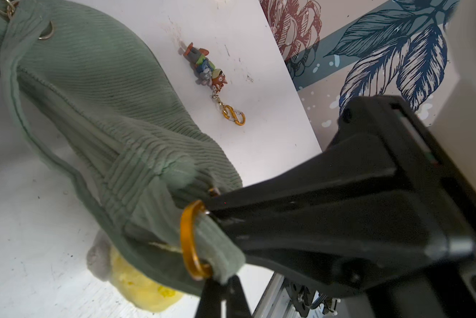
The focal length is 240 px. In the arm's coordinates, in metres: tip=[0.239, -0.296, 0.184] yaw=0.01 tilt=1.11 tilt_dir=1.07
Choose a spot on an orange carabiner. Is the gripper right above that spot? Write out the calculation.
Orange carabiner: at (190, 240)
Where the gripper would land: (81, 272)
Offset right in the image ≈ -0.022 m (measured parallel to the ground, though from here the point appears right of the landing spot)
Offset up in the image ≈ 0.013 m
Image right, in the arm's axes = (cos(yaw), sin(yaw)) = (cos(0.01), sin(0.01)) = (1.000, 0.010)
Image up, in the arm's axes = (-sin(yaw), cos(yaw)) = (-0.010, 1.000)
Move = offset right · image right + offset up · image up = -0.022 · (1.000, 0.010) + 0.013 · (-0.010, 1.000) = (-0.022, 0.013) m
Target = tip + move = (0.239, -0.296) + (-0.022, 0.013) = (0.217, -0.283) m
Length of the move = √((-0.022)² + 0.013²) = 0.026 m
Lined up (within 0.02 m)? 0.026 ≥ 0.02, so no
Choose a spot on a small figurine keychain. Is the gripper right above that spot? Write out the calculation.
Small figurine keychain: at (206, 69)
Where the gripper would land: (81, 272)
Offset right in the image ≈ 0.110 m
Offset up in the image ≈ 0.257 m
Image right, in the arm's axes = (cos(yaw), sin(yaw)) = (cos(0.01), sin(0.01)) = (1.000, 0.010)
Image up, in the arm's axes = (-sin(yaw), cos(yaw)) = (-0.010, 1.000)
Move = offset right · image right + offset up · image up = 0.110 · (1.000, 0.010) + 0.257 · (-0.010, 1.000) = (0.107, 0.258) m
Target = tip + move = (0.239, -0.296) + (0.107, 0.258) = (0.346, -0.038) m
Length of the move = √(0.107² + 0.258²) = 0.279 m
Lined up (within 0.02 m)? 0.279 ≥ 0.02, so no
